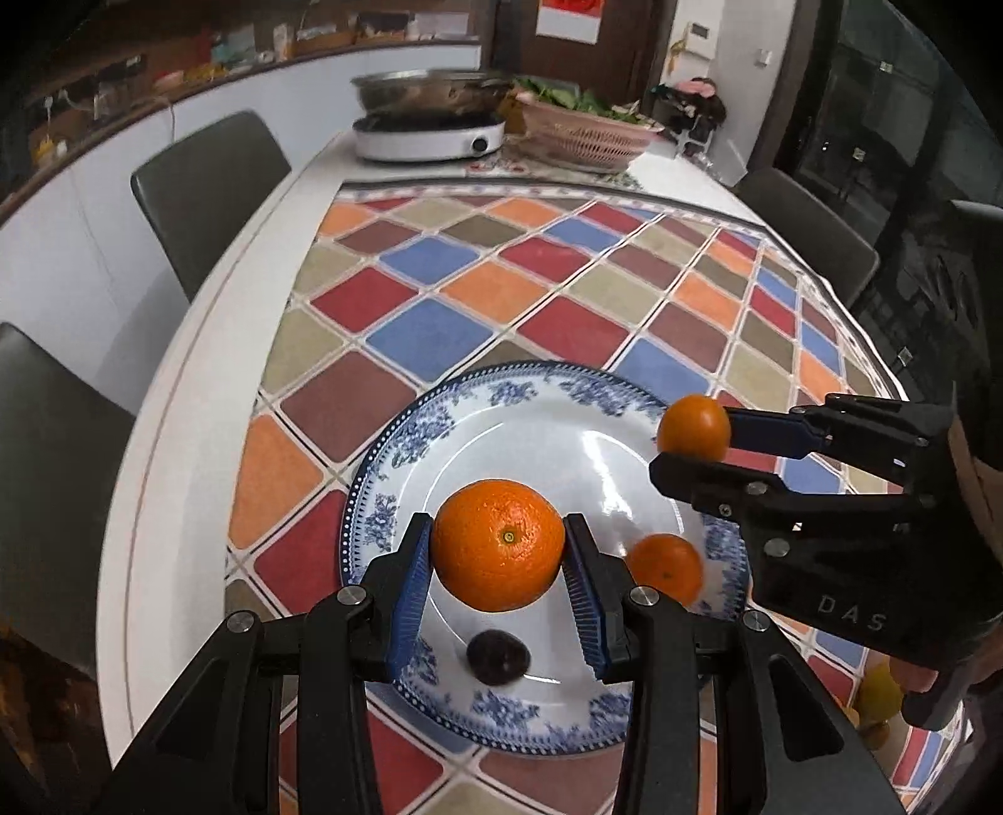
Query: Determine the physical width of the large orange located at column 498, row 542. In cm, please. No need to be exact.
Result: About 4 cm
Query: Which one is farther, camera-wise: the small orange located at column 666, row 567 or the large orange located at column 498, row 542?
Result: The small orange
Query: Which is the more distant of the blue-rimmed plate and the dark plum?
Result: The blue-rimmed plate
